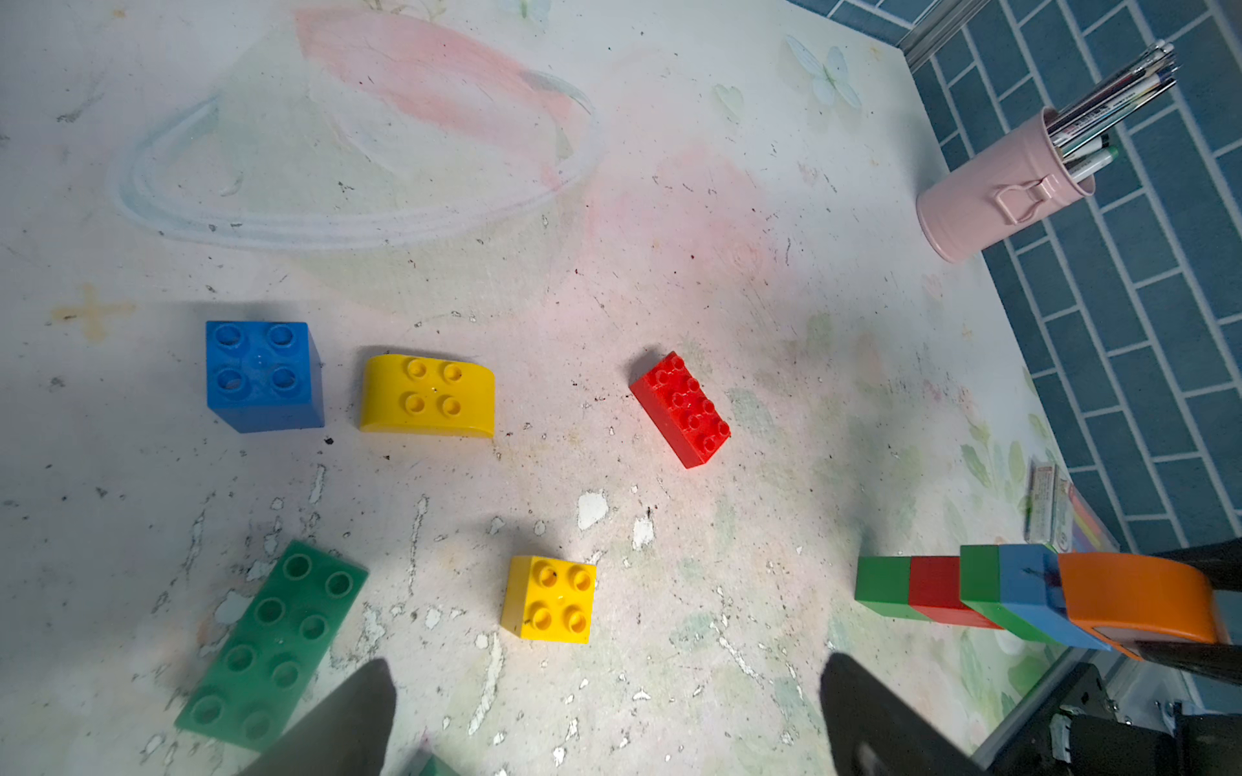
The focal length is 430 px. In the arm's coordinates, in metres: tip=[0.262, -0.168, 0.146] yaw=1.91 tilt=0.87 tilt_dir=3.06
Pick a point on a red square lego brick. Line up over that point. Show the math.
Red square lego brick: pixel (666, 389)
Spot straight below the gripper: (482, 607)
Error right in the image: about 0.097 m
Error up in the image: about 0.113 m
Image right, in the arm's axes = (cos(yaw), sin(yaw)) = (cos(1.91), sin(1.91)) = (-0.333, 0.943)
Image up, in the arm's axes = (-sin(yaw), cos(yaw)) = (-0.943, -0.333)
Move = error right * image right + error up * image up = 0.097 * (-0.333, 0.943) + 0.113 * (-0.943, -0.333) = (-0.139, 0.054) m
Goal = tip + move = (0.262, -0.168) + (-0.139, 0.054) = (0.123, -0.114) m
Distance to move = sqrt((-0.139)^2 + 0.054^2) = 0.149 m
Already lined up (within 0.02 m)? 0.149 >= 0.02, so no
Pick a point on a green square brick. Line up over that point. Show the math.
Green square brick: pixel (980, 556)
Spot straight below the gripper: (482, 607)
Error right in the image: about 0.265 m
Error up in the image: about 0.022 m
Image right, in the arm's axes = (cos(yaw), sin(yaw)) = (cos(1.91), sin(1.91)) = (-0.333, 0.943)
Image up, in the arm's axes = (-sin(yaw), cos(yaw)) = (-0.943, -0.333)
Move = error right * image right + error up * image up = 0.265 * (-0.333, 0.943) + 0.022 * (-0.943, -0.333) = (-0.109, 0.243) m
Goal = tip + move = (0.262, -0.168) + (-0.109, 0.243) = (0.153, 0.075) m
Distance to move = sqrt((-0.109)^2 + 0.243^2) = 0.266 m
Already lined up (within 0.02 m)? 0.266 >= 0.02, so no
